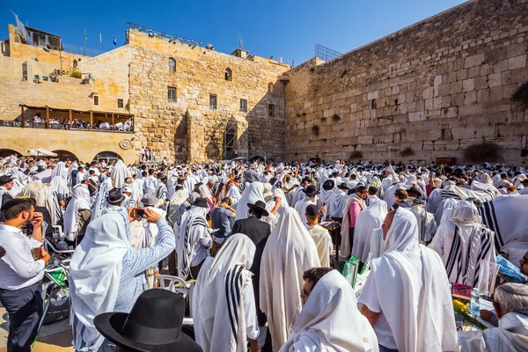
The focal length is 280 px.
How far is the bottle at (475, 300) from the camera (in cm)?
236.1
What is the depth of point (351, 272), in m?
2.67
